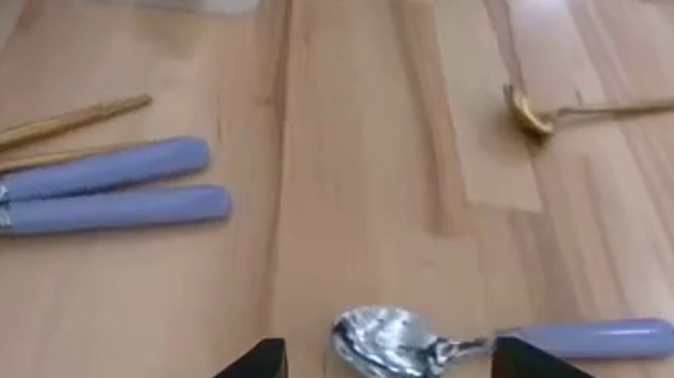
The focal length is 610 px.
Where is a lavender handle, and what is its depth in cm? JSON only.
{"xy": [175, 156], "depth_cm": 26.8}
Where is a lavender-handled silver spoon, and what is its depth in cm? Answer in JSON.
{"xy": [386, 342], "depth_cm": 23.0}
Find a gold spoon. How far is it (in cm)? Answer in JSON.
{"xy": [538, 120], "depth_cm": 34.0}
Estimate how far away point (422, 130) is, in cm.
32.8
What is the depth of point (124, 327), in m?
0.22
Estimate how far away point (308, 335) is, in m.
0.24
